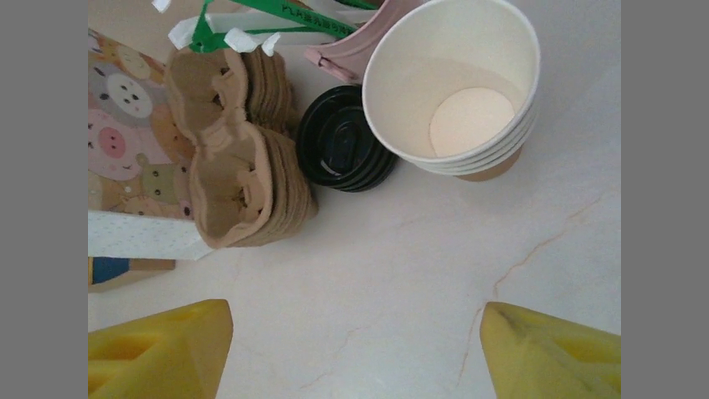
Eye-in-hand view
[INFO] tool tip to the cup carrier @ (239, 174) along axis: 238 millimetres
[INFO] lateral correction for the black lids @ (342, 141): Left
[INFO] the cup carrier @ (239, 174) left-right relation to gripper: Left
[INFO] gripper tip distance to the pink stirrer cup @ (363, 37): 193 millimetres
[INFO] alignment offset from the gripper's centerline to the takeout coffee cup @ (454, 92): 72 millimetres to the right and 34 millimetres up
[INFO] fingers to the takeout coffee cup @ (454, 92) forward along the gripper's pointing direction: 184 millimetres
